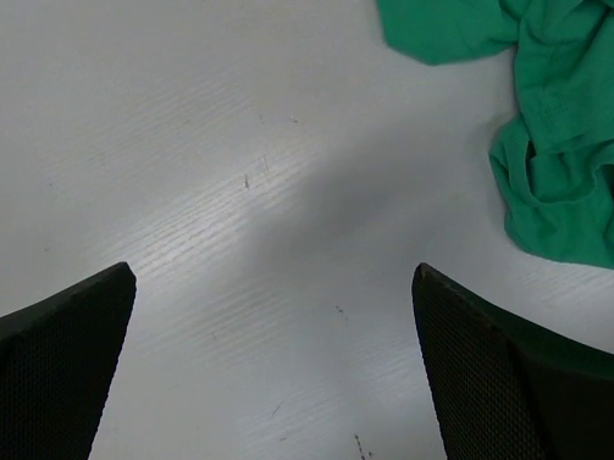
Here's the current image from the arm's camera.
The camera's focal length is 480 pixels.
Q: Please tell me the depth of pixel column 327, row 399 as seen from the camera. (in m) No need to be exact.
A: 0.32
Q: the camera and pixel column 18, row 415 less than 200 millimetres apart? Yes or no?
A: Yes.
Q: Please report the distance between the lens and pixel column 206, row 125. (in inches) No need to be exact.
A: 12
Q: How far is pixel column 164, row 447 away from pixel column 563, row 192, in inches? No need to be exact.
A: 12
